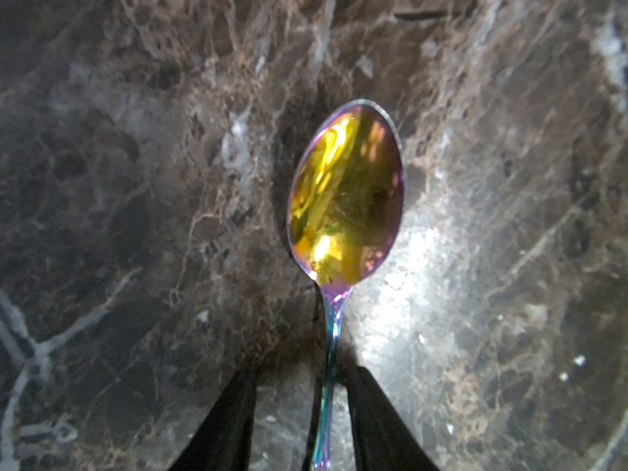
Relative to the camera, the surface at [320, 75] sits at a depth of 8.0cm.
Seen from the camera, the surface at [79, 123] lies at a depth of 7.4cm.
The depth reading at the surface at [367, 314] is 9.5cm.
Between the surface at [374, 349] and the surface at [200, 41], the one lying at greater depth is the surface at [374, 349].
